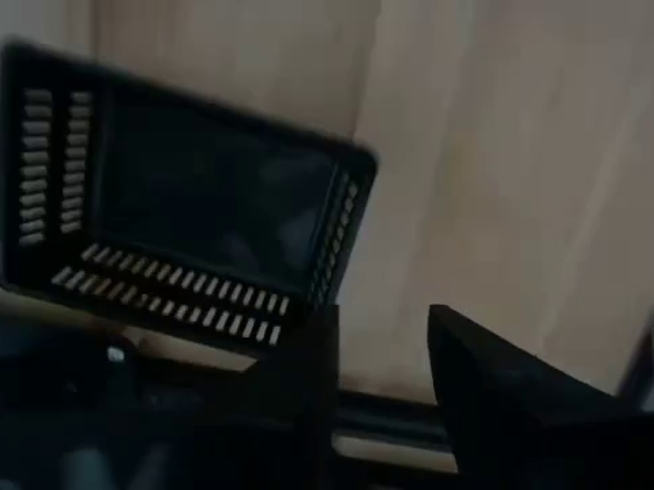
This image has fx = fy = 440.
the point at (602, 396) observed depth - 6 cm
the point at (502, 149) distance from viewpoint - 24 cm
the point at (269, 312) z distance from camera - 26 cm
depth at the point at (469, 23) - 22 cm
the point at (286, 153) observed depth - 24 cm
the point at (638, 266) z-depth - 26 cm
